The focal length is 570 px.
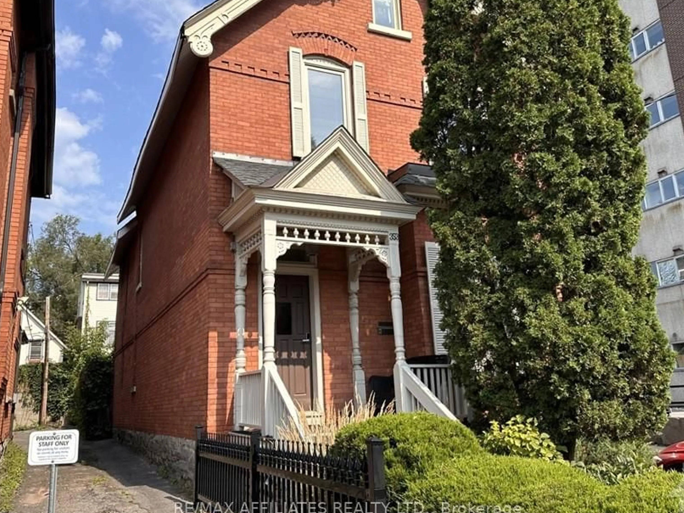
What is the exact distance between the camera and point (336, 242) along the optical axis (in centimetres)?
868

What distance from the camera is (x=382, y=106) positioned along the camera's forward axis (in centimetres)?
1145

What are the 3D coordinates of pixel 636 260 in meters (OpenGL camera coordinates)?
(3.65, -0.04, -7.07)

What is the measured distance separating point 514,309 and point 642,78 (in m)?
18.1

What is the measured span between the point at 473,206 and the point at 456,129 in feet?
3.98

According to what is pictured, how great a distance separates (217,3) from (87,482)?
8.70m

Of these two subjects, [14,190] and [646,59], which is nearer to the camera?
[14,190]

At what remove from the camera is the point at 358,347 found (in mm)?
9786

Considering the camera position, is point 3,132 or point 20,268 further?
point 20,268

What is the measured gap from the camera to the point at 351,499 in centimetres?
435

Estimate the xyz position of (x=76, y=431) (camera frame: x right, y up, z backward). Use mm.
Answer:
(-2574, -1695, -5641)

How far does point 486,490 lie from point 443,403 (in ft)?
14.4

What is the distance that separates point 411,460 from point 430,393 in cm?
269

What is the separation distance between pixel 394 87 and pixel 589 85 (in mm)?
4991

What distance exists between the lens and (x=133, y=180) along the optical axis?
47.3ft

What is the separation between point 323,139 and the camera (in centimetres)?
1043

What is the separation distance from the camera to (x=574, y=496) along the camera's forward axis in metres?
3.82

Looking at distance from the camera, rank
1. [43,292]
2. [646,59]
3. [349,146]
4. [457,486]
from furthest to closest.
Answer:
[43,292], [646,59], [349,146], [457,486]

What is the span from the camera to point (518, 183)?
23.6ft

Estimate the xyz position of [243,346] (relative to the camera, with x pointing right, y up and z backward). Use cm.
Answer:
(-150, -137, -886)

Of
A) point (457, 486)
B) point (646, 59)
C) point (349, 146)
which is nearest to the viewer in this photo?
point (457, 486)

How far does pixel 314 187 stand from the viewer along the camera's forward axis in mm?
8438

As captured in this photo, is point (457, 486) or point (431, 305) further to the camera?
point (431, 305)
